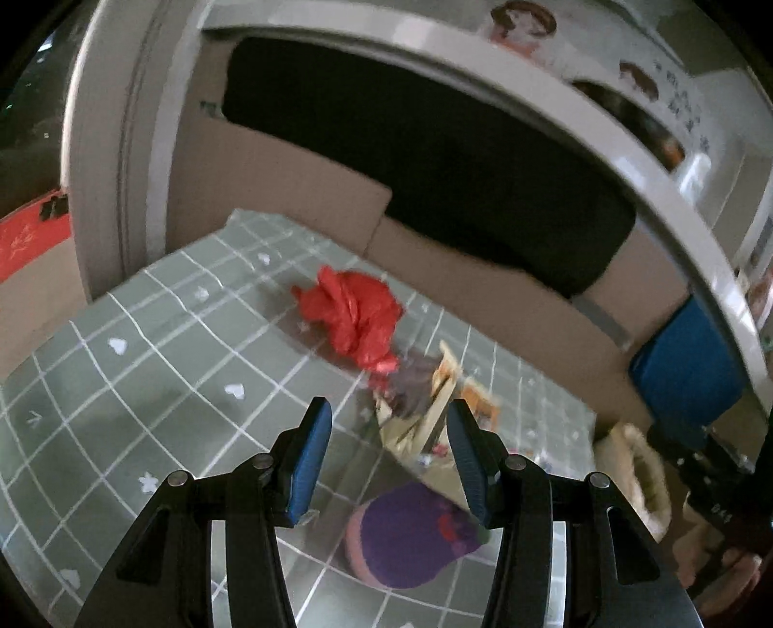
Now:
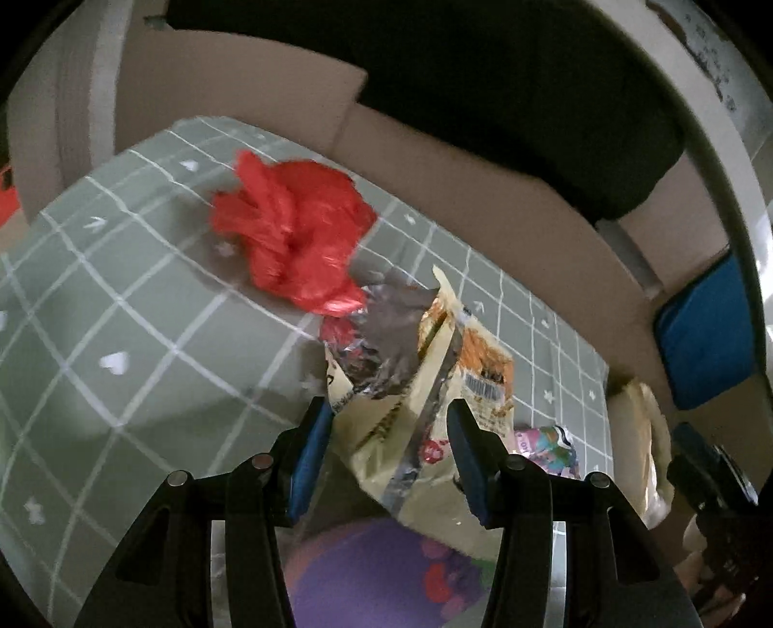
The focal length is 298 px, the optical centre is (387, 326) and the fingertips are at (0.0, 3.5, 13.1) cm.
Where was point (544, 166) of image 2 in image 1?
[522, 260]
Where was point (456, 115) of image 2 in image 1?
[456, 226]
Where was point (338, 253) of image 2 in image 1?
[384, 335]
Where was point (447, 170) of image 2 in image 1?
[451, 267]
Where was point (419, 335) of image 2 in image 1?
[431, 386]
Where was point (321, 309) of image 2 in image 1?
[372, 368]
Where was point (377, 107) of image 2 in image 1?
[399, 218]
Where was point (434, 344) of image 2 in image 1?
[441, 392]
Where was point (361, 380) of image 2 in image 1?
[396, 410]
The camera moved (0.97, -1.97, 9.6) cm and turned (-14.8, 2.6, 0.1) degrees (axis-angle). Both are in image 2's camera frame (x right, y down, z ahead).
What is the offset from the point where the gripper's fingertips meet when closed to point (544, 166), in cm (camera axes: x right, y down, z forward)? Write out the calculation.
Same point in image 1: (522, 260)
Lens distortion: too large to triangulate
Depth ≈ 21.8 cm
Right of the camera ≈ 14.5 cm
Down from the camera ≈ -14.8 cm
Offset = (right, down, depth) − fingertips = (14.5, -14.8, 21.8) − (0.0, 3.5, 13.1) = (14.5, -18.3, 8.7) cm
Between the fingers? no
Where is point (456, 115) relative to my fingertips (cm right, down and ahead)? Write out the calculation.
Same point in image 1: (456, 226)
Lens distortion: too large to triangulate
Depth ≈ 21.1 cm
Right of the camera ≈ 6.2 cm
Down from the camera ≈ -18.8 cm
Offset = (right, down, depth) − fingertips = (6.2, -18.8, 21.1) − (0.0, 3.5, 13.1) = (6.2, -22.3, 8.0) cm
Between the fingers? no
